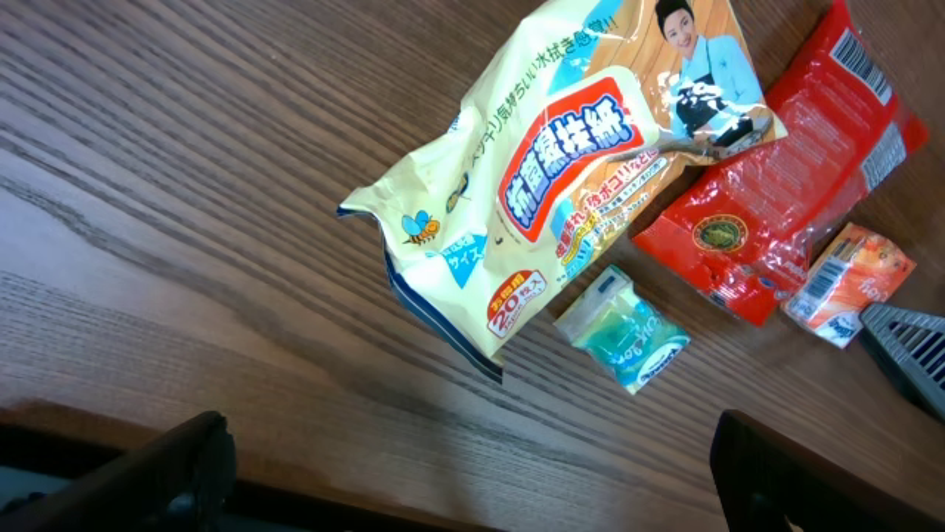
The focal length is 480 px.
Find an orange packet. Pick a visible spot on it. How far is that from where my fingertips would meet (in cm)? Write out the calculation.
Where the fingertips would meet: pixel (468, 437), depth ≈ 9.5 cm
Orange packet: pixel (861, 268), depth ≈ 31.1 cm
Forward = object depth − fingertip depth = 31.1 − 9.5 = 21.6 cm
Right of the fingertips ≈ 25.6 cm
Down from the fingertips ≈ -3.3 cm
Total distance = √(forward² + right² + down²) = √(21.6² + 25.6² + (-3.3)²) = 33.7 cm
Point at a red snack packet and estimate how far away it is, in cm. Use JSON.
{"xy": [733, 237], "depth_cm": 27.1}
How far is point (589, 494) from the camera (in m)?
0.374
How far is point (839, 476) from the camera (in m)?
0.067
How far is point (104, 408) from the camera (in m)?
0.254
